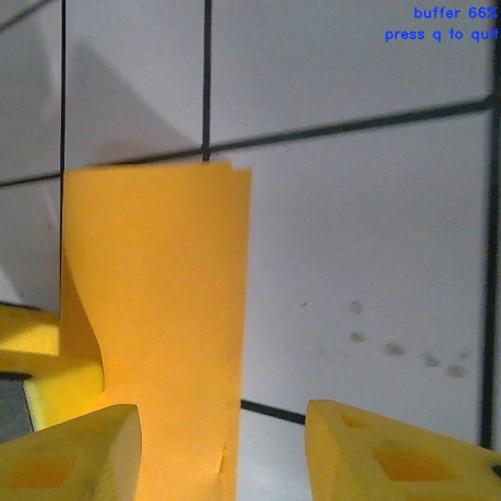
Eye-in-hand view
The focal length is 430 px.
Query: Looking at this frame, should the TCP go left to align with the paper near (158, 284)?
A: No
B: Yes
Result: B
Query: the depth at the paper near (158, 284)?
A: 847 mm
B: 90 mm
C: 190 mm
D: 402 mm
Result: C
